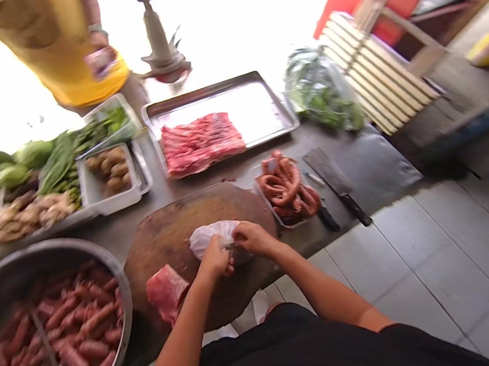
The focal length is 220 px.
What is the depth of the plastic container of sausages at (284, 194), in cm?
77.1
